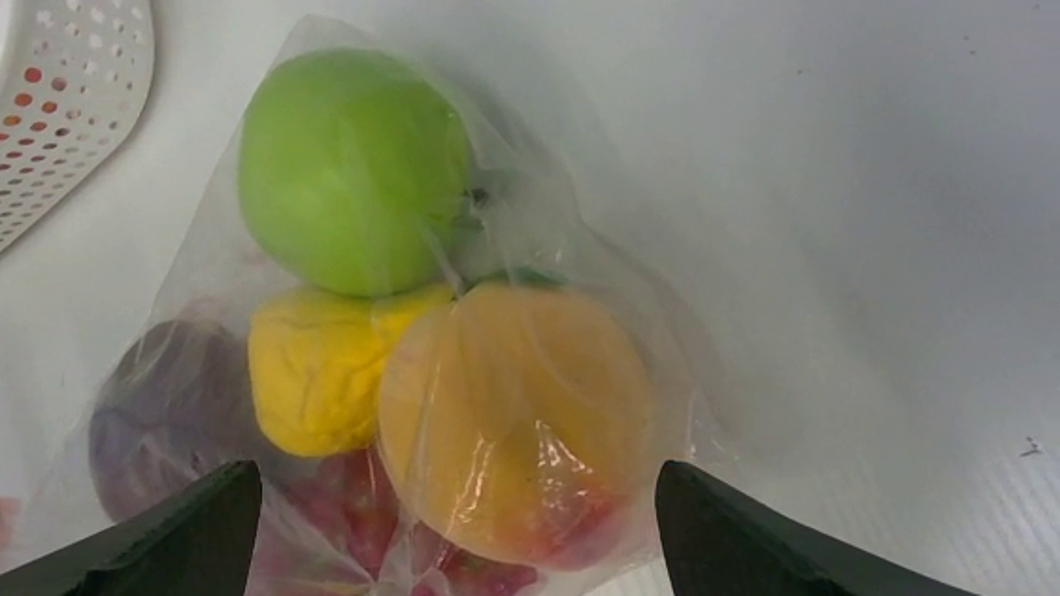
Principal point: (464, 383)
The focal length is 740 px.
> x, y, z in metres of the green apple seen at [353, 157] relative to the camera (x right, y down, z forward)?
(-0.032, -0.065, 0.211)
